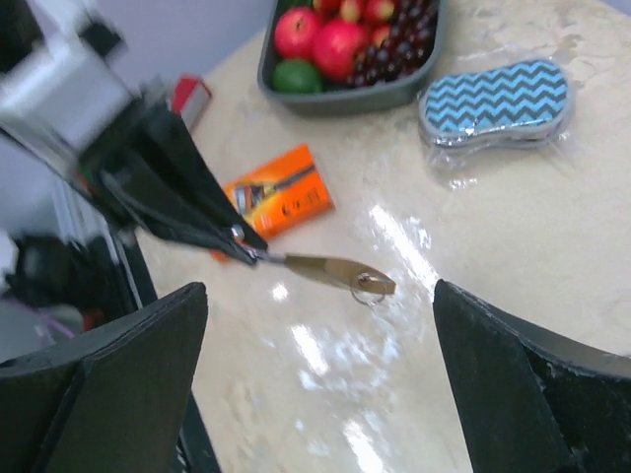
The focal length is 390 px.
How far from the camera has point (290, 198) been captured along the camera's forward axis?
0.506 metres

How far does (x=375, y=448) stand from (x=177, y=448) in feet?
0.794

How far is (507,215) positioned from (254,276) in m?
0.315

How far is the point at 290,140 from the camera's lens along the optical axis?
0.570m

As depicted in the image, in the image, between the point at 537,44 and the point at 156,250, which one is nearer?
the point at 537,44

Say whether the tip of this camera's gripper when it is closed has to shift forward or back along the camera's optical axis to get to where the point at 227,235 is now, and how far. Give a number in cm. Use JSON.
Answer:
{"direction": "forward", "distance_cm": 11.6}

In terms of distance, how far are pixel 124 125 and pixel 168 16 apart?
20.99 inches

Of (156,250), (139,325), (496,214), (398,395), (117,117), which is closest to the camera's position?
(139,325)

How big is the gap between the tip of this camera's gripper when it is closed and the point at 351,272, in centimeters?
10.3

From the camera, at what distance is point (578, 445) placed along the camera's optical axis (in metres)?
0.065

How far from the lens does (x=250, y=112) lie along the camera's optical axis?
2.023 feet

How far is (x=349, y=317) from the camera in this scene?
44.9 centimetres

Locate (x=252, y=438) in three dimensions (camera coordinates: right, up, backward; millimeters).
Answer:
(-80, -223, -440)

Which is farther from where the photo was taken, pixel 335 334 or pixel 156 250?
pixel 156 250

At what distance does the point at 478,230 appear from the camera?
1.419ft

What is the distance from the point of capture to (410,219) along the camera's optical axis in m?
0.464

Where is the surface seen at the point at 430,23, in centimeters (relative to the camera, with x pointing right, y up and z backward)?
(13.8, 28.3, -49.6)

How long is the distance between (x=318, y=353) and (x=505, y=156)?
0.316 metres

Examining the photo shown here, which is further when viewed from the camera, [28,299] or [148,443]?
[28,299]

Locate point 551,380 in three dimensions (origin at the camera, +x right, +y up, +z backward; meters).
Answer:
(0.043, -0.026, -0.071)

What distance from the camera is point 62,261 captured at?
1.631 ft

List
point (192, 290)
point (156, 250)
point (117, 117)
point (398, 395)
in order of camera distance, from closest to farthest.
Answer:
1. point (192, 290)
2. point (117, 117)
3. point (398, 395)
4. point (156, 250)

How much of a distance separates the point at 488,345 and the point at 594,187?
40.2 centimetres

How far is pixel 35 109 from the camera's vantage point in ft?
0.485

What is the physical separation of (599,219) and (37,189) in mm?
899

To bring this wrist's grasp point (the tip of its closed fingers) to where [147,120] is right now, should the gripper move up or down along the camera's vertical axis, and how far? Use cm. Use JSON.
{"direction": "up", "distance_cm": 8.3}

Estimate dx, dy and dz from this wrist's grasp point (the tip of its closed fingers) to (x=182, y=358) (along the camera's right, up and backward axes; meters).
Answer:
(-0.043, -0.019, 0.027)
